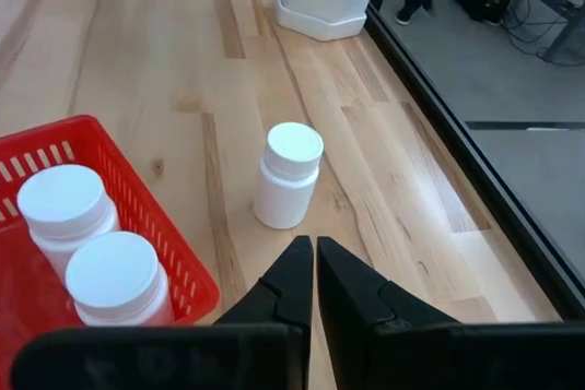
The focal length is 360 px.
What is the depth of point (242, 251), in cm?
24.5
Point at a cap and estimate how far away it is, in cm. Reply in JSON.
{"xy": [295, 143], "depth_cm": 21.9}
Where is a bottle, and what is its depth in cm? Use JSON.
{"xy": [288, 173], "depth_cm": 21.9}
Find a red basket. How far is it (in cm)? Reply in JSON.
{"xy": [3, 296], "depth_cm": 19.9}
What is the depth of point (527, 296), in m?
0.263
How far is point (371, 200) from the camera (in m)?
0.297
